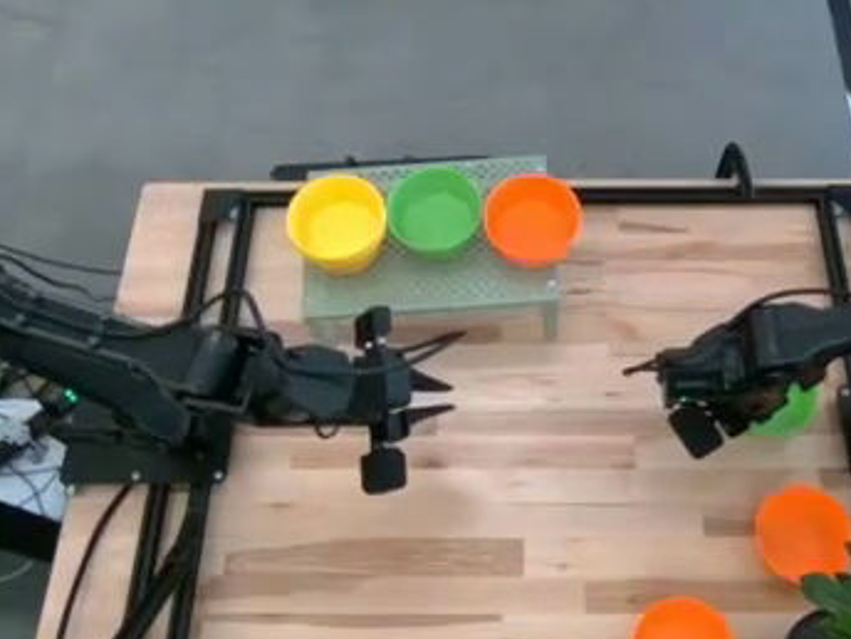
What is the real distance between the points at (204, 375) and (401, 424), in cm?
19.4
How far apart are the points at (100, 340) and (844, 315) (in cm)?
66.5
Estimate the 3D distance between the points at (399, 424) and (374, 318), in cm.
11.0
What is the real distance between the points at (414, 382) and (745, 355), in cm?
33.5
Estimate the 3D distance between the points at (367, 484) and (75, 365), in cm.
33.5
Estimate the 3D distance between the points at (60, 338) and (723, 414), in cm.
67.8
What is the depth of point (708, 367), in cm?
80.4
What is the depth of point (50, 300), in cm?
68.2
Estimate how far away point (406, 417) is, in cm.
78.3
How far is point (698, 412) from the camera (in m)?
0.910
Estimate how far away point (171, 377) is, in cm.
68.5
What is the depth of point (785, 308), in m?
0.752
